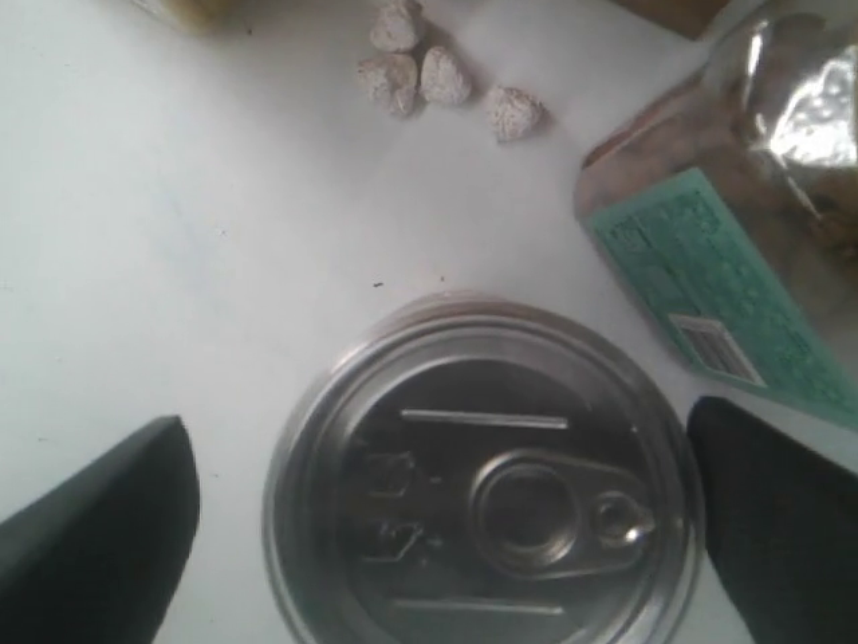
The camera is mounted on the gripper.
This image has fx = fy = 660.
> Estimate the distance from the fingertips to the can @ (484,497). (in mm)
About 19 mm.
